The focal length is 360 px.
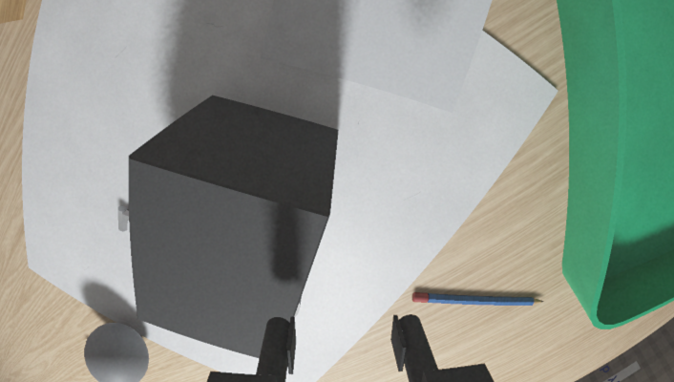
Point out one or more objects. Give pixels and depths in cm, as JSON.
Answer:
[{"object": "ball", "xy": [116, 355], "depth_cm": 25.3}, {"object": "pencil", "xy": [473, 299], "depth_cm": 25.7}, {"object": "bin", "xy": [662, 134], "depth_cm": 18.8}, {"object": "cube", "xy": [3, 0], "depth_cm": 13.8}, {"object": "box", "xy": [227, 220], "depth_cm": 12.3}]

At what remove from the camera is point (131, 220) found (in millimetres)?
126

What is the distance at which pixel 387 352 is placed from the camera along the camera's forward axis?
0.981 feet

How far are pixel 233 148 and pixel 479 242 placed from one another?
0.180 m

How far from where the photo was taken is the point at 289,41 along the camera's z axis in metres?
0.177

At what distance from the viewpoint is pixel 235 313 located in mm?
147

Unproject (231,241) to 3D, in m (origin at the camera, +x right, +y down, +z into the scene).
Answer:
(-0.039, 0.019, 0.128)

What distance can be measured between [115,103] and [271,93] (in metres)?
0.105

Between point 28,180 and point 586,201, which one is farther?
point 28,180

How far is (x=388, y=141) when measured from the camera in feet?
0.669

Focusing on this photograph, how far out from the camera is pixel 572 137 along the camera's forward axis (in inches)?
7.64

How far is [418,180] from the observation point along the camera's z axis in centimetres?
21.5

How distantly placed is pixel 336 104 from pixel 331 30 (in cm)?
4.1

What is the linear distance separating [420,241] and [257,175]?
0.466ft

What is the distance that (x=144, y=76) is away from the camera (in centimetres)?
18.8

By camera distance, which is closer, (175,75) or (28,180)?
(175,75)

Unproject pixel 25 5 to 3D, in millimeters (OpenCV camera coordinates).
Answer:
(-220, -132, 161)
